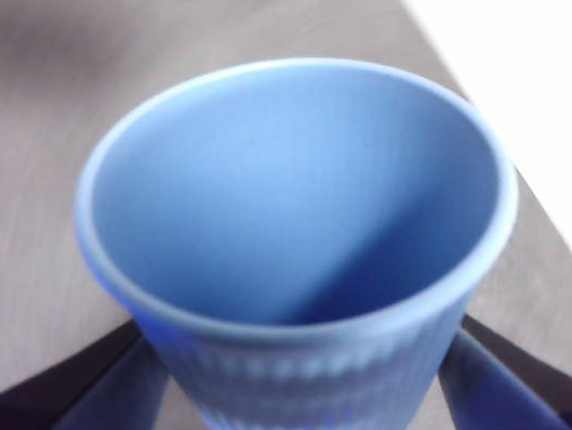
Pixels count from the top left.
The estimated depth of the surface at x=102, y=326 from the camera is 267 millimetres.
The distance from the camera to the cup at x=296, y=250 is 139 millimetres.
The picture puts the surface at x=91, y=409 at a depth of 84 millimetres.
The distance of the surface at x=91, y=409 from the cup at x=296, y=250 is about 69 millimetres.
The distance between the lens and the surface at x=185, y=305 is 119 millimetres.
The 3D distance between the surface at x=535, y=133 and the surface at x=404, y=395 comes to 665 millimetres.
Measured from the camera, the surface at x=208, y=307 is 130 millimetres away.
